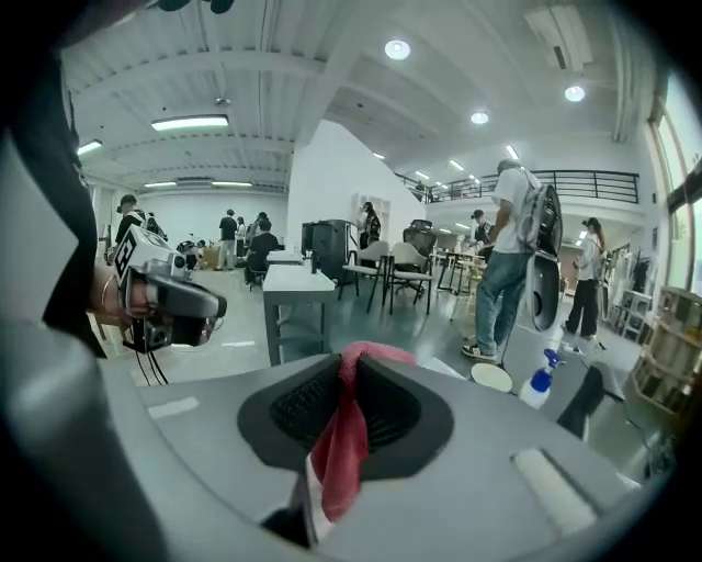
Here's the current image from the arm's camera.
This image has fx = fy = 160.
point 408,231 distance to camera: 2.3m
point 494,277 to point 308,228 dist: 2.7m
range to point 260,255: 2.7m
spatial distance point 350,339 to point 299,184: 2.6m
